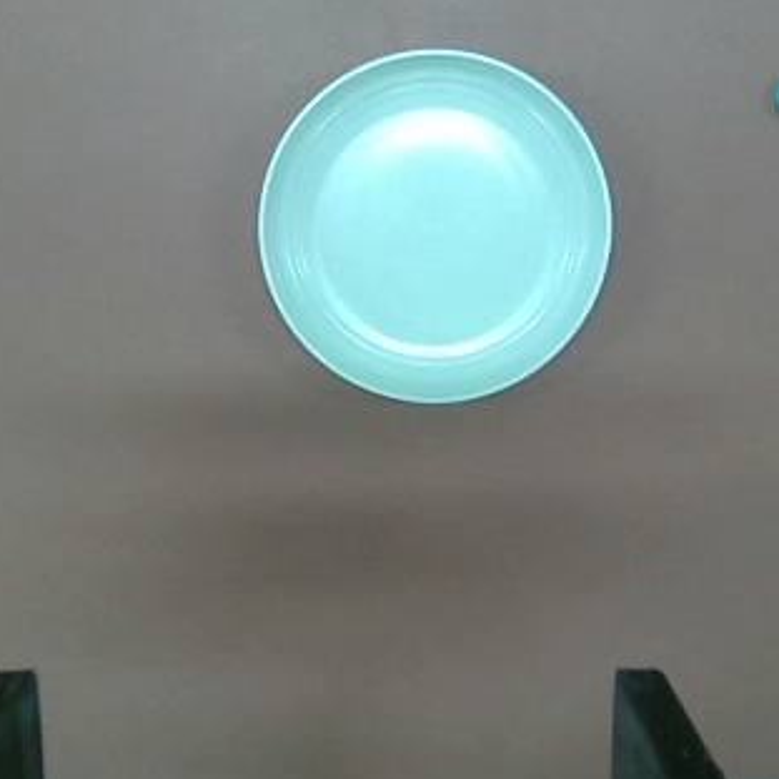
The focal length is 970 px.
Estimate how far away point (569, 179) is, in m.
0.546
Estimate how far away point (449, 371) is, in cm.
56.1
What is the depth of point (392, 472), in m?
0.587
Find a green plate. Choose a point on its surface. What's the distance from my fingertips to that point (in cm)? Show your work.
Where the fingertips would meet: at (330, 691), depth ≈ 16.4 cm
Green plate: at (437, 201), depth ≈ 55.6 cm
Forward = object depth - fingertip depth = 55.6 - 16.4 = 39.2 cm
Right of the fingertips ≈ 3.7 cm
Down from the fingertips ≈ -13.2 cm
Total distance = √(forward² + right² + down²) = √(39.2² + 3.7² + (-13.2)²) = 41.5 cm
